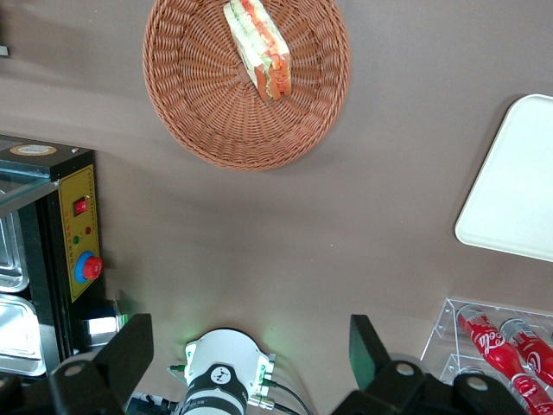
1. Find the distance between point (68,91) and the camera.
The camera is 548 millimeters from point (68,91).
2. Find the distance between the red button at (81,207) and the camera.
The camera is 563 millimeters from the red button at (81,207).
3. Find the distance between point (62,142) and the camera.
The camera is 583 millimeters from point (62,142).
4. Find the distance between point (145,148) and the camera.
The camera is 581 millimeters from point (145,148).
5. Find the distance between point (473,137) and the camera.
The camera is 542 millimeters from point (473,137).
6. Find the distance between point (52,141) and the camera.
The camera is 583 millimeters from point (52,141).
